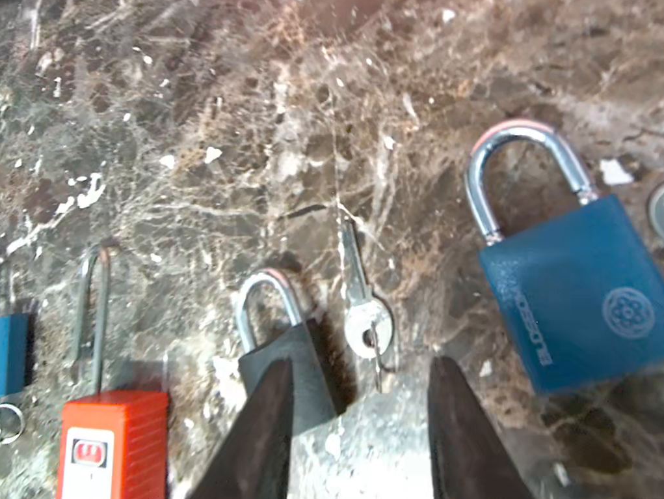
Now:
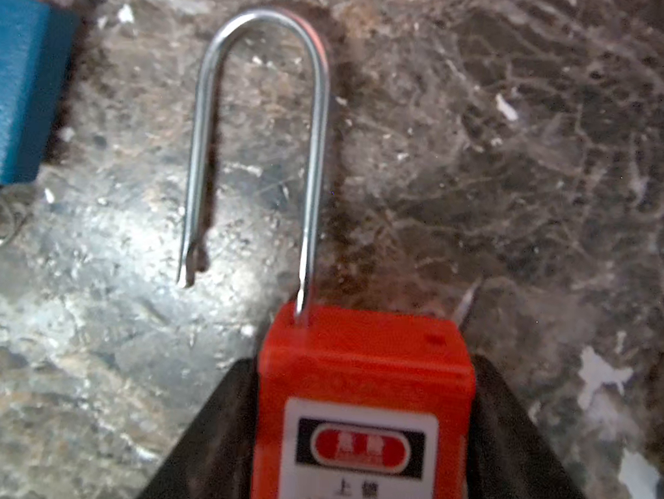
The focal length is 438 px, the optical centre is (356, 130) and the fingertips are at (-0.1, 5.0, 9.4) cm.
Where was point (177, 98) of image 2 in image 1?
[62, 327]
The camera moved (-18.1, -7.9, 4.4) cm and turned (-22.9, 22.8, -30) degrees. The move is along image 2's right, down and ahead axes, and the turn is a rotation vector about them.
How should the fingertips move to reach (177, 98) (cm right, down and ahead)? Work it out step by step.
Match in image 1: (62, 327)
Lens distortion: small
Corrected for the turn = (62, 327) rotated by (22.9, -22.8, 30) degrees = (-336, -117)
Parallax in x = -336 − 177 = -513 px
Pixels from centre = -336 − 356 = -692 px
Depth = (focal length × move right − pixels from centre × move ahead) ÷ parallax = (438 × (-18.1) − (-692) × 4.4) ÷ (-513) = (-7927.8 − (-3044.8)) ÷ (-513) = -4883 ÷ (-513) = 9.5 cm
Right of the camera = (x − centre x) × depth ÷ focal length = (177 − 356) × 9.5 ÷ 438 = -3.9 cm
Down from the camera = (y − centre y) × depth ÷ focal length = (98 − 130) × 9.5 ÷ 438 = -0.7 cm
Offset = (right, down, depth) − fingertips = (-3.9, -0.7, 9.5) − (-0.1, 5.0, 9.4) = (-3.8, -5.7, 0.1) cm
Between the fingers? no
